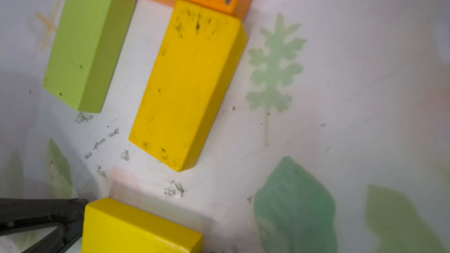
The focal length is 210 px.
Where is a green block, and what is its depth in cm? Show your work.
Pixel: (98, 10)
Edge pixels: (57, 31), (120, 51)
Size in the image = √((120 − 57)² + (51 − 31)²) = 66 px
True size ≈ 3.3 cm
Depth = focal length × true size ÷ size in the image = 210 × 3.3 ÷ 66 = 10.5 cm
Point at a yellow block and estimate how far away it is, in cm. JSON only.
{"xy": [143, 250], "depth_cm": 9.7}
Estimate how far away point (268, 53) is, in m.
0.084
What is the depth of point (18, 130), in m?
0.146
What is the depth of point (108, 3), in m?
0.094
